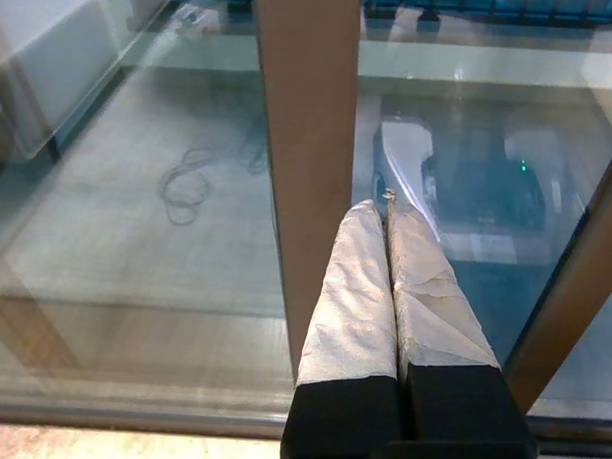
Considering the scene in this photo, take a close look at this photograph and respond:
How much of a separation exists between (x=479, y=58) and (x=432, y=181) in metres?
0.169

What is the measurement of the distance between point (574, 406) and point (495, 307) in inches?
19.64

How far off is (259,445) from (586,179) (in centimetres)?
86.1

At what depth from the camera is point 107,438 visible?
42.10 inches

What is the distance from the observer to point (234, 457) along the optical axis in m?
1.024

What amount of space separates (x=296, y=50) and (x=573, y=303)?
0.605m

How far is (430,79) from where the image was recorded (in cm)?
46.7

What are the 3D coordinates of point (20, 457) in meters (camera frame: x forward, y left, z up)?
(1.056, 0.631, -0.507)

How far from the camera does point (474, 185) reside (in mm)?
586

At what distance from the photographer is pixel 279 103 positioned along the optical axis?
41.6 cm

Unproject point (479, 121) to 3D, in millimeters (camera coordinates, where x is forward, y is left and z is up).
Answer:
(509, -192, 120)

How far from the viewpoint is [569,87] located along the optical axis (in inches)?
18.83

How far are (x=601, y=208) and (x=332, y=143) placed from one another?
383 mm

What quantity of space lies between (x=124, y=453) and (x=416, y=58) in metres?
1.017

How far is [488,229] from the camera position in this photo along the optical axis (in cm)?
64.3

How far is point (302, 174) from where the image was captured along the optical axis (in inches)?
18.61

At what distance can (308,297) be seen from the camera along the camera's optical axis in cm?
62.0

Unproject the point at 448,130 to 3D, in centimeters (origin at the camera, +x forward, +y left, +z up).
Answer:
(51.2, -15.8, 10.9)
